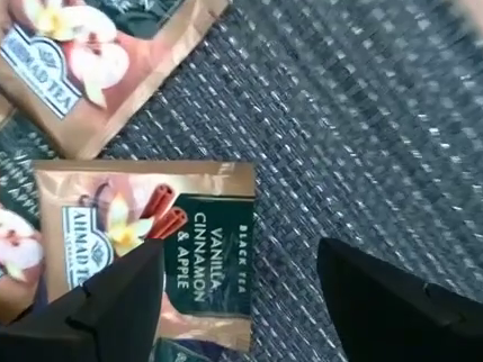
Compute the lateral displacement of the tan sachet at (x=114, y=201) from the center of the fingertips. left: 1.8 in
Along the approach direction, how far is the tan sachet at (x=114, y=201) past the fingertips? ~1.0 in
